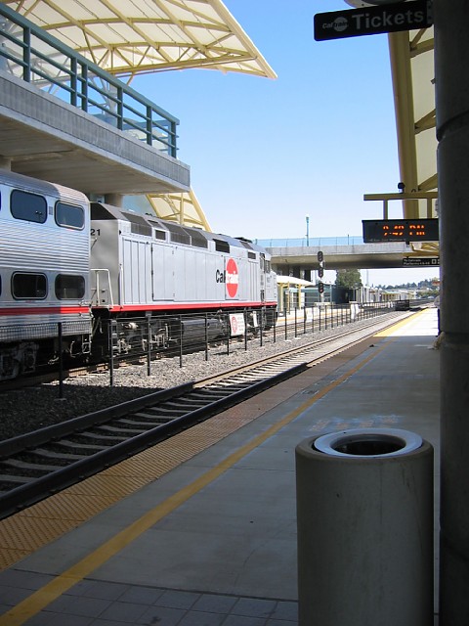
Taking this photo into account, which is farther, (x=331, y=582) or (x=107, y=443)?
(x=107, y=443)

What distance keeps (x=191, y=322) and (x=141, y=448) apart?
11.8 metres

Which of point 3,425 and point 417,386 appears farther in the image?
point 417,386

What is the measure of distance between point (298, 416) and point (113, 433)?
2.57 m

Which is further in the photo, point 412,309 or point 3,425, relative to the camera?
point 412,309

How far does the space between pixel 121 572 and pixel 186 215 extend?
128 feet

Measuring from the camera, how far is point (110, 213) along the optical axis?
16.0 metres

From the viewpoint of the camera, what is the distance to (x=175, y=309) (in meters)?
19.1

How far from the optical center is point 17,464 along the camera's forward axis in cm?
675

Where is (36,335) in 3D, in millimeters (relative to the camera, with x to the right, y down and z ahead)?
(-3873, 449, 12008)

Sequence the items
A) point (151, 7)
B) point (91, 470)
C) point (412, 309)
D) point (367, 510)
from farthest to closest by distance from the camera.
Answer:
point (412, 309) → point (151, 7) → point (91, 470) → point (367, 510)

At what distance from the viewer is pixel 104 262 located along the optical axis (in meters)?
15.9

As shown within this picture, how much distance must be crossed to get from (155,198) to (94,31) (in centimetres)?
1450

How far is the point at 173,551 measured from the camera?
406cm

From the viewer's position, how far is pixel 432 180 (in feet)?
49.4

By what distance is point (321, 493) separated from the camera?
242 centimetres

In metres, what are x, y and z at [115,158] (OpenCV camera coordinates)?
(-3.35, -4.35, 17.33)

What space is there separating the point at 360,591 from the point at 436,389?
8881mm

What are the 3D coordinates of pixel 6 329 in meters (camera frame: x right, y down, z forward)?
(-4.19, 0.30, 11.27)

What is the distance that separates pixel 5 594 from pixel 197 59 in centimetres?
2595

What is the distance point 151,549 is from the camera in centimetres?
410

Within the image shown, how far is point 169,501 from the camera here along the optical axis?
16.8ft

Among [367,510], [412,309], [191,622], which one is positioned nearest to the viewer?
[367,510]
